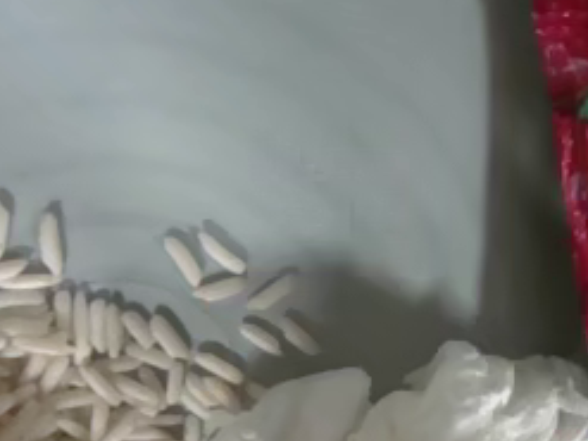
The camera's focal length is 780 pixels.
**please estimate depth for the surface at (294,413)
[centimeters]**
10.0

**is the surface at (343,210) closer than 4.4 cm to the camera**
no

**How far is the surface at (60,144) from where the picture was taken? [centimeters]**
9.3

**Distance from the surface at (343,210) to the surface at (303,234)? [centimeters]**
0.6

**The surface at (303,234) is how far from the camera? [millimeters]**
100

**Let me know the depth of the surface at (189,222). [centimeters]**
9.8

